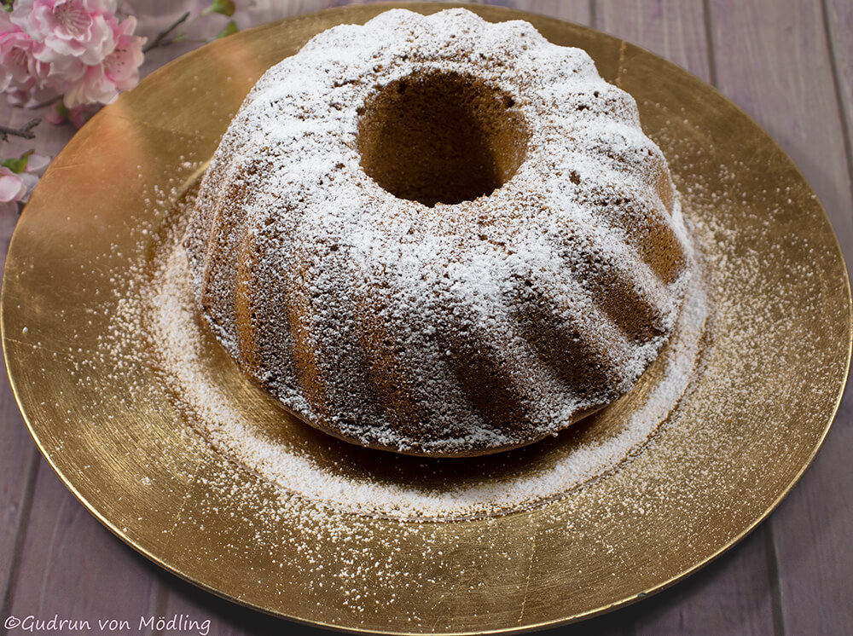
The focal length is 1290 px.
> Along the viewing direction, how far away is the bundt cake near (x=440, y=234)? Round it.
49 cm
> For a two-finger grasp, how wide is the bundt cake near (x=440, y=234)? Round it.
19 cm
